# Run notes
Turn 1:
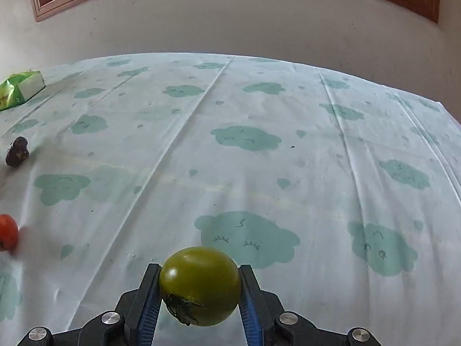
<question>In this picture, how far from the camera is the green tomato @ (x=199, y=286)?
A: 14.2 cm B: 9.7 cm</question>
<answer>B</answer>
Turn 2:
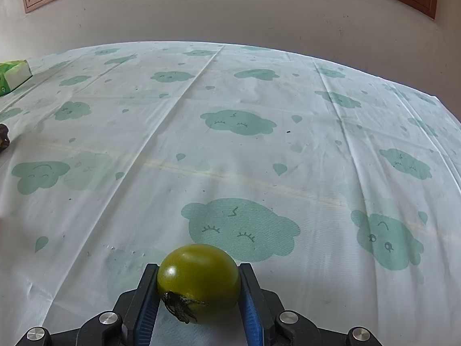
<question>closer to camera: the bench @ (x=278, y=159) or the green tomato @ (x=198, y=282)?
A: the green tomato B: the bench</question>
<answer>A</answer>
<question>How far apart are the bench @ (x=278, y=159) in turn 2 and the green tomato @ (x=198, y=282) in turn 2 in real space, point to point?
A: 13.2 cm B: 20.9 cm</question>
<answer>A</answer>
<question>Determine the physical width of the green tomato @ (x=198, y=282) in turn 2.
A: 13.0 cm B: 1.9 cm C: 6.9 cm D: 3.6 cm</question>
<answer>D</answer>
